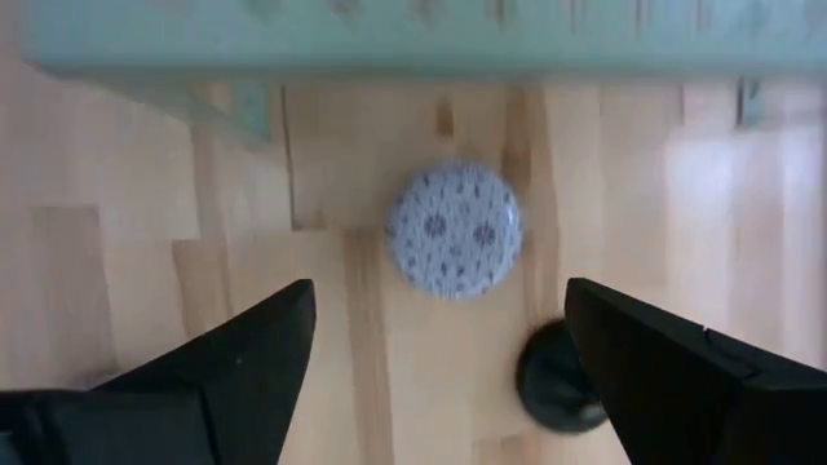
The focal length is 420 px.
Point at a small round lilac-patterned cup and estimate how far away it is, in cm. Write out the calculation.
Pixel: (455, 221)
Edges: (408, 279), (505, 182)
Size in the image = √((505 − 408)² + (279 − 182)²) = 137 px
Real size ≈ 6.0 cm
Depth = focal length × real size ÷ size in the image = 420 × 6.0 ÷ 137 = 18.4 cm
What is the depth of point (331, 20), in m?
0.081
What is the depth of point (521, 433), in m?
0.246
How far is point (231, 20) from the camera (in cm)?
7.8
